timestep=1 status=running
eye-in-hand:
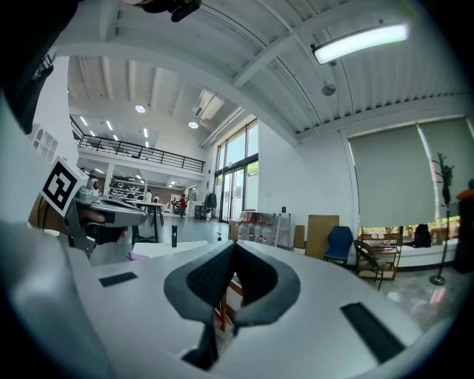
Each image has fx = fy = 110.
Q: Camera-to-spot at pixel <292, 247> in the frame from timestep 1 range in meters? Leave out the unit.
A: 2.09
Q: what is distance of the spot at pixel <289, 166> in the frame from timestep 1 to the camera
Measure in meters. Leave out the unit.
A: 2.55
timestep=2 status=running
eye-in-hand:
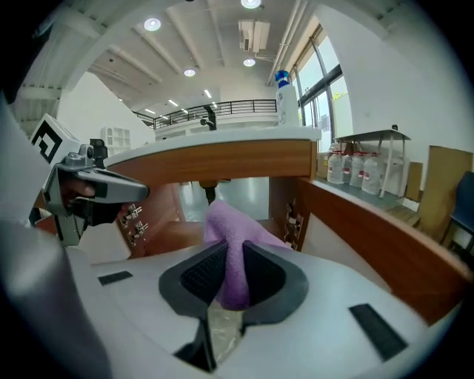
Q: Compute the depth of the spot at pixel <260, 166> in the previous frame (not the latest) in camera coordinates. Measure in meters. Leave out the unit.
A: 3.30
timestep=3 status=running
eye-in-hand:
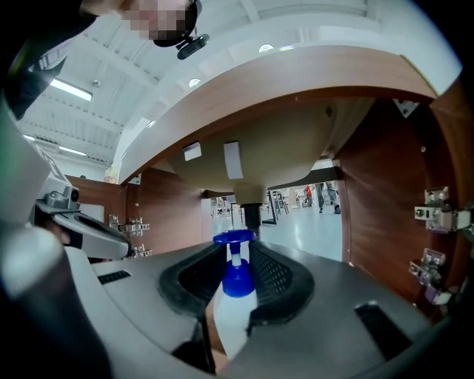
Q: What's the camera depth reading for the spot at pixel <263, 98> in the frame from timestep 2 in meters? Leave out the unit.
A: 5.16
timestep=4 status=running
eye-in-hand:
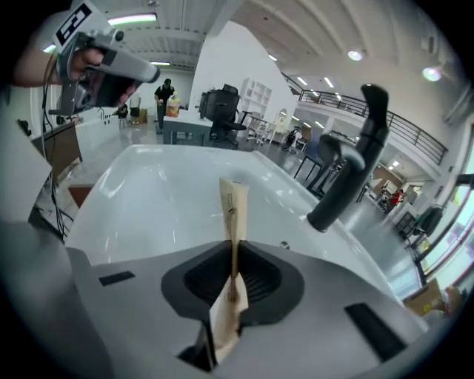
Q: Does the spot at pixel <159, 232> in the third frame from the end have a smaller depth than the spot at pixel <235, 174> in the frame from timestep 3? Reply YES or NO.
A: NO
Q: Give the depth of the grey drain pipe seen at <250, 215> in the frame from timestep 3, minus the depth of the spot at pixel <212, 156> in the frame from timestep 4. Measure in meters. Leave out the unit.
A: -0.04
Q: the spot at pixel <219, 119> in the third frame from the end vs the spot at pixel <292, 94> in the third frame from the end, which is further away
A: spot at pixel <219, 119> in the third frame from the end
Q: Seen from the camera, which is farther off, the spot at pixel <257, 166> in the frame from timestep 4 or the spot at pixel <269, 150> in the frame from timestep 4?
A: spot at pixel <269, 150> in the frame from timestep 4
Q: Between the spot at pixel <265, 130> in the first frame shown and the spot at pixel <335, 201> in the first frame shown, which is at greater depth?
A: spot at pixel <265, 130> in the first frame shown
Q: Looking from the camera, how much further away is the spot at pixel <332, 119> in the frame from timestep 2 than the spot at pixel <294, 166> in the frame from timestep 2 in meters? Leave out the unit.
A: 1.98
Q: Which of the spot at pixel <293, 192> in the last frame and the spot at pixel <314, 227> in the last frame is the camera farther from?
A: spot at pixel <293, 192> in the last frame
